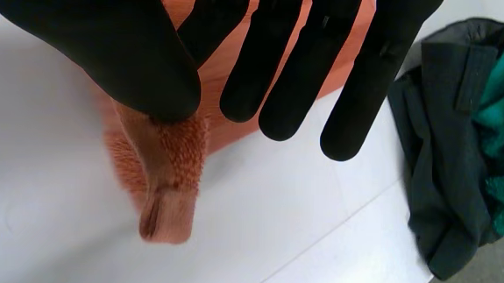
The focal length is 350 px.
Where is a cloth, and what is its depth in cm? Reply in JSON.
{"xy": [435, 99], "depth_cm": 30.3}
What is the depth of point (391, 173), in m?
0.344
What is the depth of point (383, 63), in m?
0.121
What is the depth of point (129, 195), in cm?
20.8
